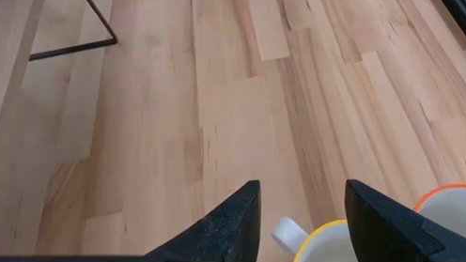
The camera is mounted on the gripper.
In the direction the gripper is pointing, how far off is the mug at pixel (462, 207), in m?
Approx. 0.103 meters

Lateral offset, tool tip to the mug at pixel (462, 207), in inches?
5.2 inches to the right

